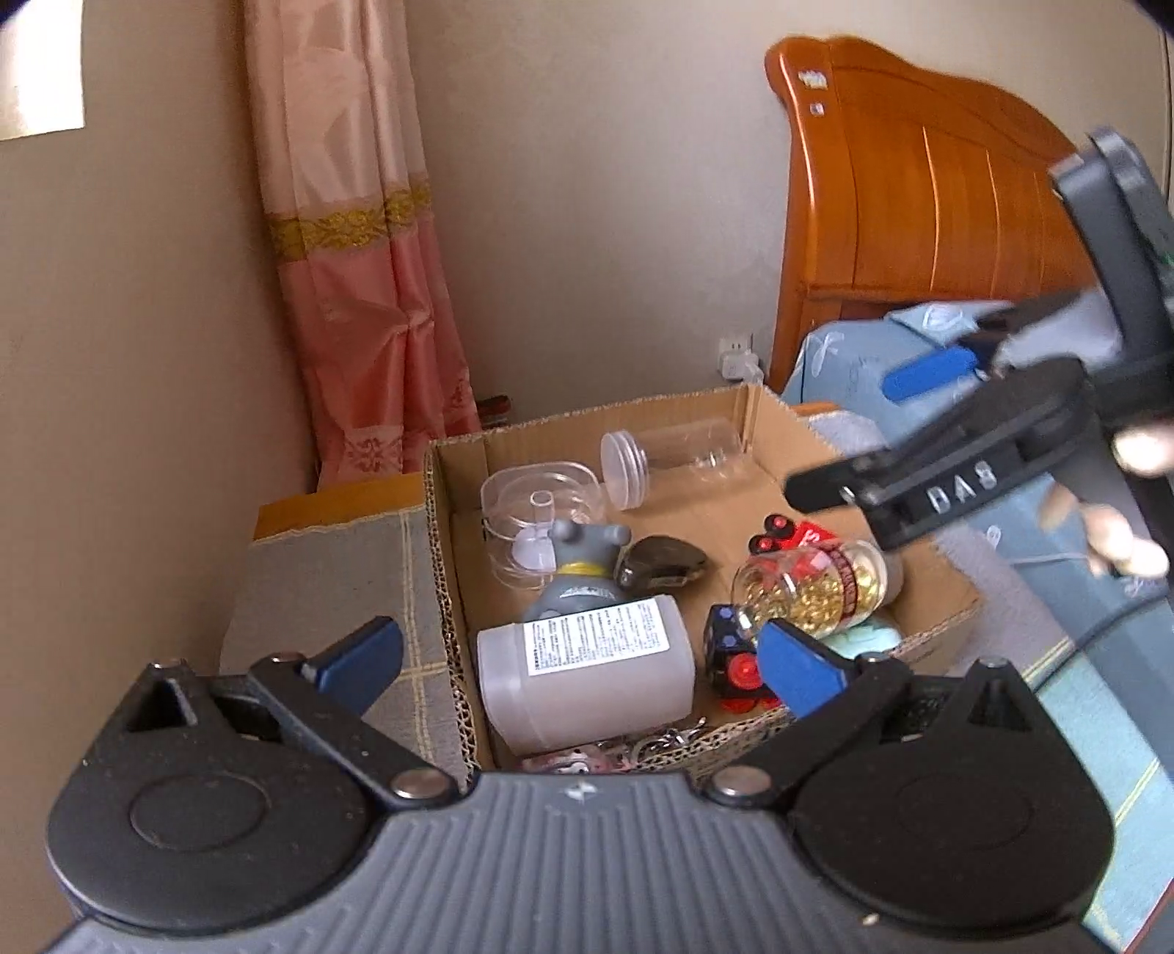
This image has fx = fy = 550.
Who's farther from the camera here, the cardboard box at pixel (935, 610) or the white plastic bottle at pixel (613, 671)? I'd go with the cardboard box.
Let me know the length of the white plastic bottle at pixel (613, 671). I make the white plastic bottle at pixel (613, 671) about 8.2 centimetres.
